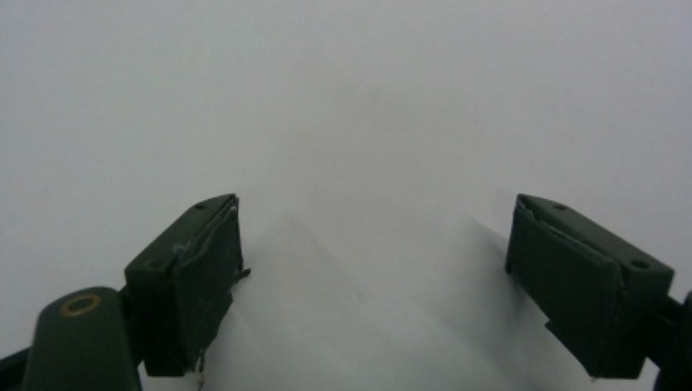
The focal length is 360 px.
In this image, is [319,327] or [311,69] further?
[311,69]

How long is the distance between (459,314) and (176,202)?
0.300 ft

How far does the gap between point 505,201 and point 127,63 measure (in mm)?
154

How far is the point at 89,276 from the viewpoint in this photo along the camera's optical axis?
0.102 metres

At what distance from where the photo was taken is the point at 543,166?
4.72 inches

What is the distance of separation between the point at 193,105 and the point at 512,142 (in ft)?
0.382

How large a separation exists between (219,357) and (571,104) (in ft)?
0.479

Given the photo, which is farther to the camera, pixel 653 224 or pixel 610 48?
pixel 610 48

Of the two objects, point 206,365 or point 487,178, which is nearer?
point 206,365

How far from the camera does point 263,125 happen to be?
128 millimetres

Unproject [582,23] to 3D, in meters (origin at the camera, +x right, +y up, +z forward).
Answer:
(0.104, 0.076, 0.157)

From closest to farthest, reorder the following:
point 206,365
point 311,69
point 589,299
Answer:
point 589,299 < point 206,365 < point 311,69

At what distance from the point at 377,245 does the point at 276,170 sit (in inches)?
1.66

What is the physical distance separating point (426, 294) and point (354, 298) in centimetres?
2.0

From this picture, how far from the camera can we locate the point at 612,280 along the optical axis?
5.9cm

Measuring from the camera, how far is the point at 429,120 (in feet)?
0.423

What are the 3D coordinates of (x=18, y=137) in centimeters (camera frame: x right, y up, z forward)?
(-11.6, 2.1, 12.5)

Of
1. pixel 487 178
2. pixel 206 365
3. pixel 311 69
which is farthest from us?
pixel 311 69

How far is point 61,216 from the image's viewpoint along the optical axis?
111 mm

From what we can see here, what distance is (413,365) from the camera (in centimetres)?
9.1

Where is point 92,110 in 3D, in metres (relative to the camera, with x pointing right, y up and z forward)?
(-0.094, 0.032, 0.131)

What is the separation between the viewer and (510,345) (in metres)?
0.093

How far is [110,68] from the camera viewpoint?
14.2 cm
